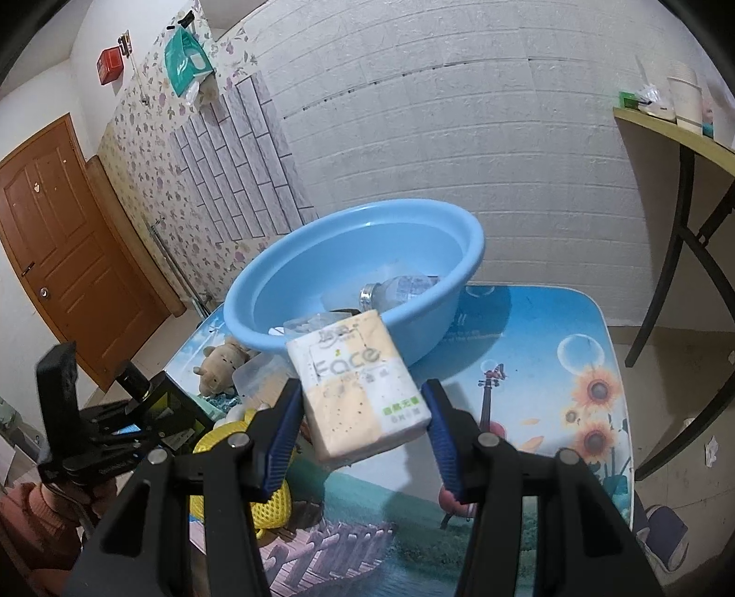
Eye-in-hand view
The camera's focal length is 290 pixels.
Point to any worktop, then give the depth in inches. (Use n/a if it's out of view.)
(544,369), 8.2 inches
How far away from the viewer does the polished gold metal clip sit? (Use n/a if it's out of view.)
n/a
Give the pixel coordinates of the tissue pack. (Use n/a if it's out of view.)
(360,385)
